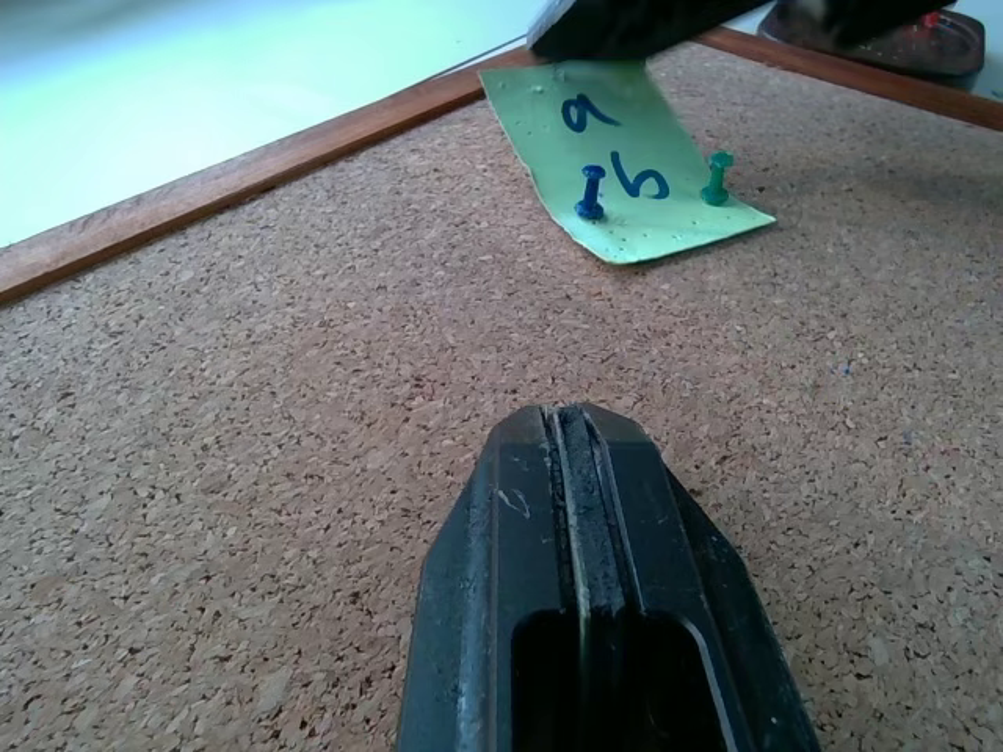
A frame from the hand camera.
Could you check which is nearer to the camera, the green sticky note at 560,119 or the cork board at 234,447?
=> The cork board.
